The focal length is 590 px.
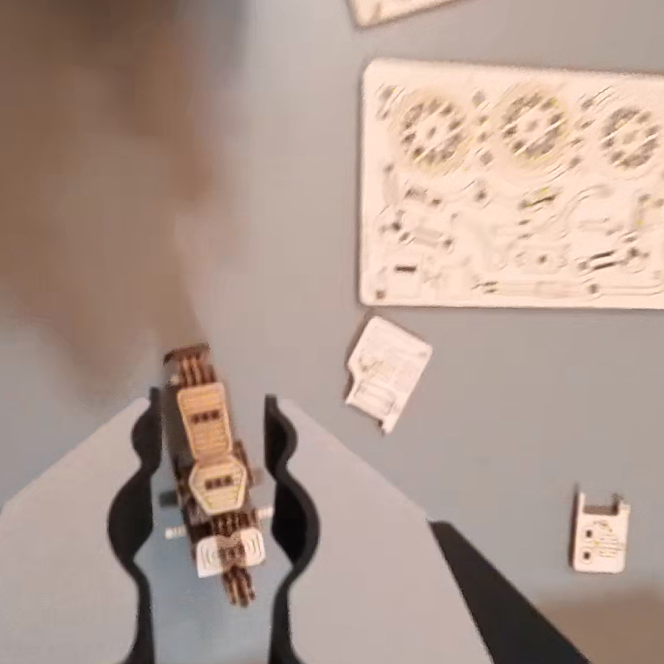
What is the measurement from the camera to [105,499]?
0.087m

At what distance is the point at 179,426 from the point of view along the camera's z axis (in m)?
0.216

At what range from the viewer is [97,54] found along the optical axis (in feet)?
0.760

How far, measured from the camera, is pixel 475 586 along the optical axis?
8.1 cm

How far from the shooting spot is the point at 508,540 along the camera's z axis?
0.821ft

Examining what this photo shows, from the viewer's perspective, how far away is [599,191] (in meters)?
0.280

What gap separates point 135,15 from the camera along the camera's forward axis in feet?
0.780
